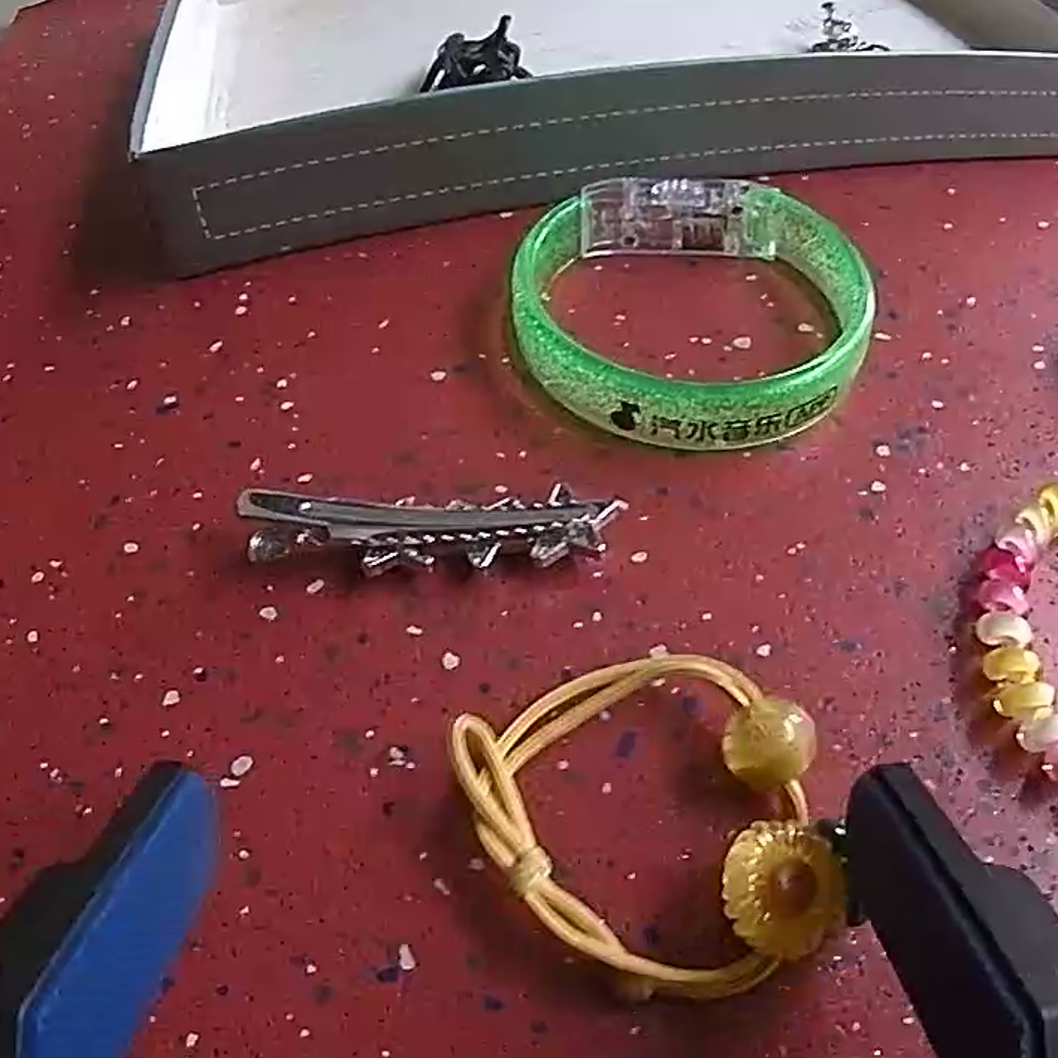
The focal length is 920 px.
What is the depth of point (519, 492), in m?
0.165
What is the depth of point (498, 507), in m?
0.155
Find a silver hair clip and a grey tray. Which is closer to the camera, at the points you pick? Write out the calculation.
Silver hair clip: pixel (428, 529), depth ≈ 15.2 cm
Grey tray: pixel (667, 133), depth ≈ 20.6 cm
Comparison: 15.2 < 20.6
Answer: silver hair clip
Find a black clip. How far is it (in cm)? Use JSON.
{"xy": [475, 62], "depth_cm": 23.3}
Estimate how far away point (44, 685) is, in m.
0.147
